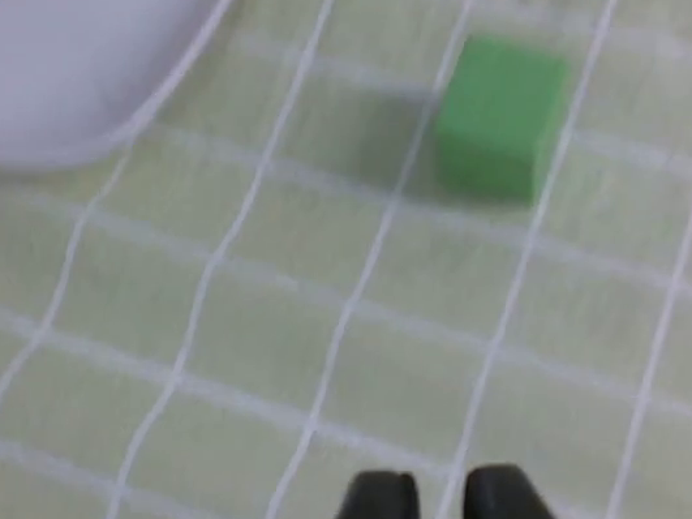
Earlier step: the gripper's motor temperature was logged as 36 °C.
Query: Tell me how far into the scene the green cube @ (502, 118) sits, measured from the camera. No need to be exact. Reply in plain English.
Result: The range from the camera to the green cube @ (502, 118) is 37cm.
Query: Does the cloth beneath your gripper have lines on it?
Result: Yes, white lines.
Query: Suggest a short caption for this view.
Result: Green block on a checked cloth
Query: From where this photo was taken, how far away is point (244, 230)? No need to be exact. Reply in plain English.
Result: The estimated depth of point (244, 230) from the camera is 40cm.
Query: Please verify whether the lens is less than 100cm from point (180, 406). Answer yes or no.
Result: Yes.
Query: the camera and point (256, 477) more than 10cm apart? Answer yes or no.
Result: Yes.
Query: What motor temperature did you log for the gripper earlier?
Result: I logged a gripper motor temperature of 36 °C.
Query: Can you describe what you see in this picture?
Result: A green block sits on a pale green cloth with a white grid pattern, with part of a smooth whitish object at the upper left and two dark gripper tips at the bottom.
